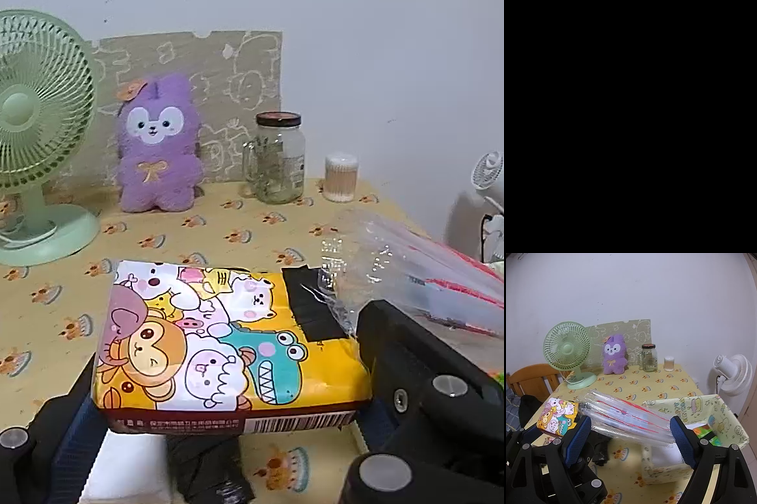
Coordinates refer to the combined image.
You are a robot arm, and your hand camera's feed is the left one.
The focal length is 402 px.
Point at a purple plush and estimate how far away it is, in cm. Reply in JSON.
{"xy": [160, 151], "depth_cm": 59.3}
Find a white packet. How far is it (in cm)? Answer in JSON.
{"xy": [131, 470], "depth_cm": 22.6}
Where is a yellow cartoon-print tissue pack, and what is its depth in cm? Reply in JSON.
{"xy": [229, 340], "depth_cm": 10.7}
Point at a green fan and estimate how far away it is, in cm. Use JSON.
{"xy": [14, 132], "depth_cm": 37.5}
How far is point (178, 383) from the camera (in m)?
0.10
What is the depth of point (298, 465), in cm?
24.8
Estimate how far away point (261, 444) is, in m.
0.27
